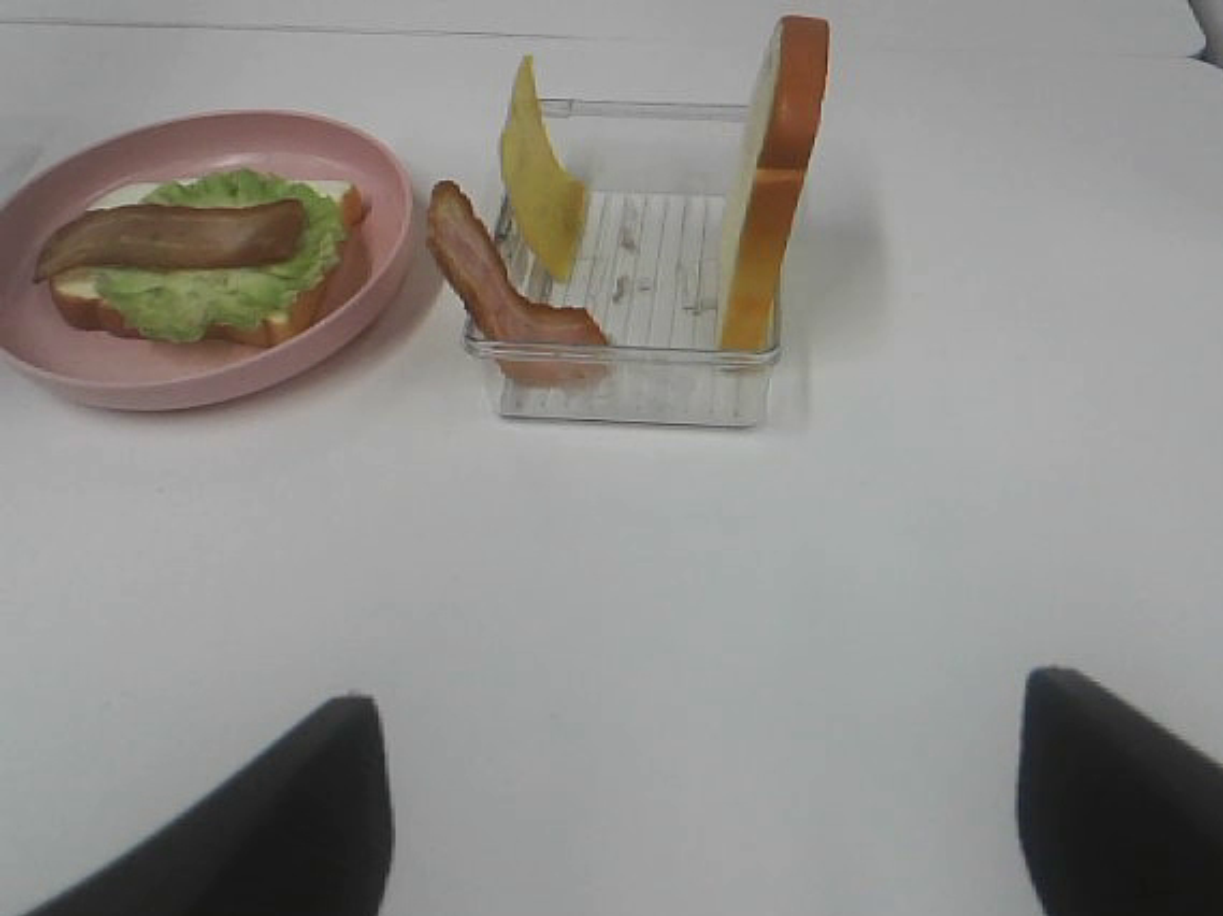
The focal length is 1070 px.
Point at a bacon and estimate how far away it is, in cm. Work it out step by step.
Location: (132, 235)
Opposite edges: (45, 245), (303, 227)
Apparent span = sqrt((303 - 45)^2 + (245 - 227)^2) = 259 px
True span: about 12.1 cm
Depth = focal length * true span / apparent span = 1070 * 12.1 / 259 = 50.0 cm
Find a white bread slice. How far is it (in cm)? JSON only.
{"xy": [789, 87], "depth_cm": 40.9}
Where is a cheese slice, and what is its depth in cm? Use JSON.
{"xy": [547, 198], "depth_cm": 53.6}
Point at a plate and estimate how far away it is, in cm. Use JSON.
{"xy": [93, 366], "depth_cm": 49.5}
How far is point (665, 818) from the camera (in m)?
0.360
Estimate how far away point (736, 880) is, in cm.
34.7
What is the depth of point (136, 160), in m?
0.573
